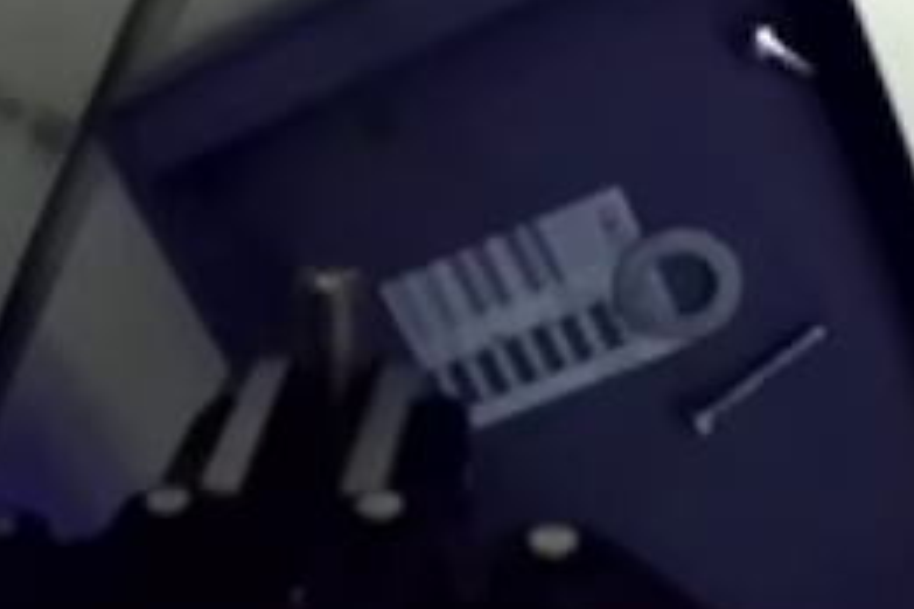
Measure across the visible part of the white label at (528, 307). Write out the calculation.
True span ≈ 3.5 cm
Edge pixels: (498, 232), (563, 394)
Span in the image = √((563 - 498)² + (394 - 232)²) = 175 px
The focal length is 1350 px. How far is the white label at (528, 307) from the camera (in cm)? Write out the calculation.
Distance from the camera = focal length × true span / span in the image = 1350 × 3.5 / 175 = 27.0 cm
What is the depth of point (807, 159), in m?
0.249
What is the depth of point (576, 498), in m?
0.277
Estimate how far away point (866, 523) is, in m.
0.281
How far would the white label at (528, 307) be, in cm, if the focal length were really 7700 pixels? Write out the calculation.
Distance from the camera = focal length × true span / span in the image = 7700 × 3.5 / 175 = 154.0 cm
